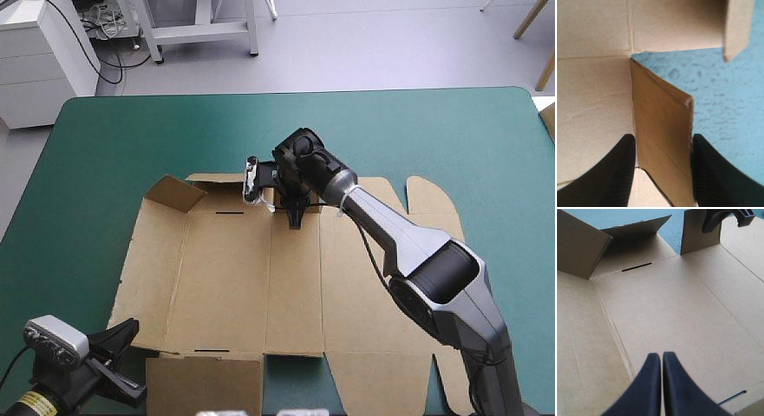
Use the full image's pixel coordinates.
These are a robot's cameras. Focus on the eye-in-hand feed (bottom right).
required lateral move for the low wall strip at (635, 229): left
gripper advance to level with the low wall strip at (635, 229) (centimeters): 37.3
